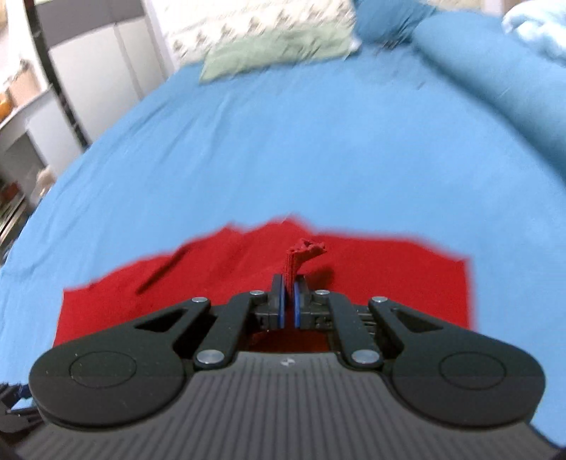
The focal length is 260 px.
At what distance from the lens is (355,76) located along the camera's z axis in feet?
2.42

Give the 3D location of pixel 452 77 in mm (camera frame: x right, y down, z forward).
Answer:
(463, -413, 543)

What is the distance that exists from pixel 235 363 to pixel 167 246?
0.927 ft

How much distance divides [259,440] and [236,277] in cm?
20.7

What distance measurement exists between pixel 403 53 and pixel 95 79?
138.0 centimetres

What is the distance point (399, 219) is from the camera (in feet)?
0.92

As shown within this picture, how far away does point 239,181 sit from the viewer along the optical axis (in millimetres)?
378

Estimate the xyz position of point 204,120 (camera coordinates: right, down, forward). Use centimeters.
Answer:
(-21.1, -26.5, 60.8)

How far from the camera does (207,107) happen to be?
2.252 ft

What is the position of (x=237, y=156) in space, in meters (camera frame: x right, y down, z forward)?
(-0.084, -0.116, 0.433)

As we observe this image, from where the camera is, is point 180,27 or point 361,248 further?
point 180,27

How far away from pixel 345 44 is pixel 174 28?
1015mm

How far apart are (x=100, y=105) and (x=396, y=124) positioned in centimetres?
122.1

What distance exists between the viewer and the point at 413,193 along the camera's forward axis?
0.31m

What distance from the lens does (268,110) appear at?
58.3 centimetres

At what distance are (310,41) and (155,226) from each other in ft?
3.08

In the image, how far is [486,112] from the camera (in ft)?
1.41

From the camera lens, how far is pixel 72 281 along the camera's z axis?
27.4 centimetres

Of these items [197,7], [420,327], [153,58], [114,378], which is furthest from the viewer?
[153,58]

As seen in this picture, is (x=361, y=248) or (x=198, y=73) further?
(x=198, y=73)

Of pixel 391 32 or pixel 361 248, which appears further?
pixel 391 32

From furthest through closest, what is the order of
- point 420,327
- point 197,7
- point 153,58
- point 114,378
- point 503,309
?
point 153,58 → point 197,7 → point 503,309 → point 420,327 → point 114,378

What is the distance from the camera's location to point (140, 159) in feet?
1.67
